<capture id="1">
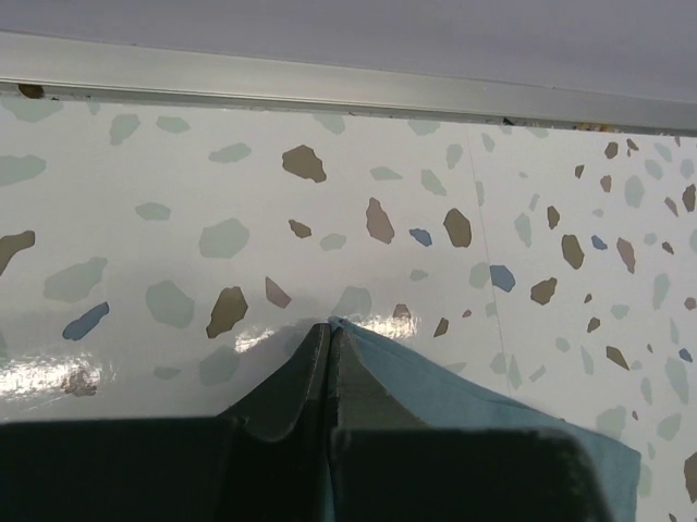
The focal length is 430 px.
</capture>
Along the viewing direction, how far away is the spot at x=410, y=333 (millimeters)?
183
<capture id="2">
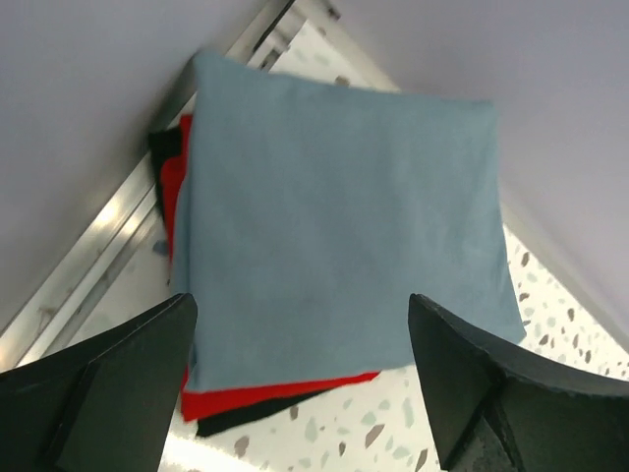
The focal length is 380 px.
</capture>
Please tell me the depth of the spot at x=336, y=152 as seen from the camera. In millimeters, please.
289
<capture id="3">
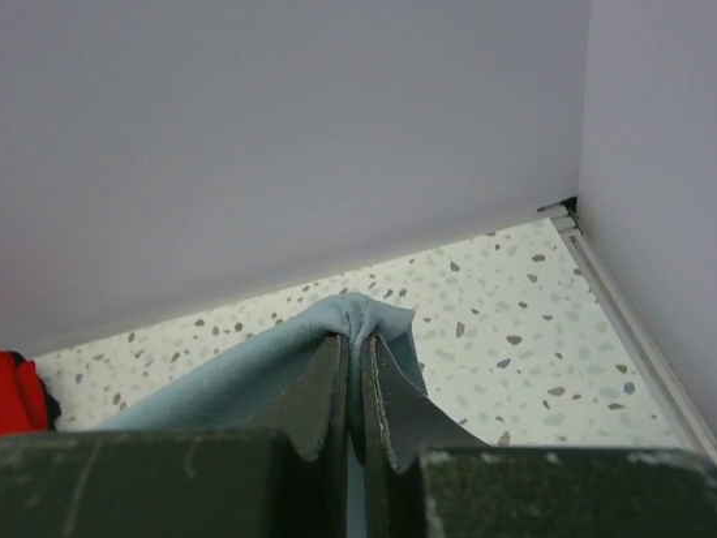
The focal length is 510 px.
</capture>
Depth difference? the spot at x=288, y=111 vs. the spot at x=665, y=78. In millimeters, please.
161
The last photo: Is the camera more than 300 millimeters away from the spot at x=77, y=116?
Yes.
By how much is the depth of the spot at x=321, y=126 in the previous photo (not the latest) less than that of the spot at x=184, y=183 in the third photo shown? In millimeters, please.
438
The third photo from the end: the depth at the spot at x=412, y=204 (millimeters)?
194
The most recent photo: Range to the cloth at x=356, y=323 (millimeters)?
146
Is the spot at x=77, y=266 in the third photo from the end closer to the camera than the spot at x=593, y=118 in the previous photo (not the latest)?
Yes.
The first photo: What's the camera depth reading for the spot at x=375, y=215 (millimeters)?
187
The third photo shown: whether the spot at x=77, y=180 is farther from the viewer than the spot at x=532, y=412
Yes.
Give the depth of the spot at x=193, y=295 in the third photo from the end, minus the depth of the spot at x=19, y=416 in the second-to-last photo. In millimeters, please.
94
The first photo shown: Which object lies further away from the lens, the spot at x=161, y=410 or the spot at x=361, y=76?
spot at x=361, y=76
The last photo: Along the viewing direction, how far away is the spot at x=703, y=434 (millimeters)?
558
